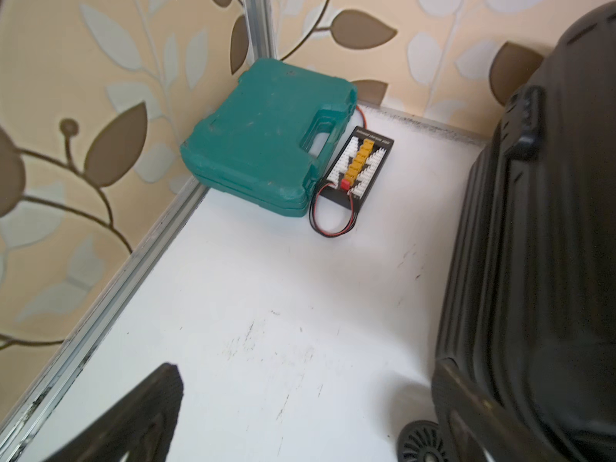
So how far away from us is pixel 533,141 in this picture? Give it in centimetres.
21.3
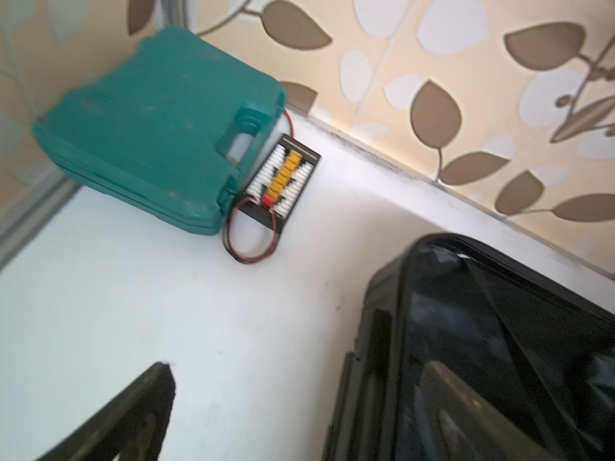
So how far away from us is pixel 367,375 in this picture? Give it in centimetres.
20.0
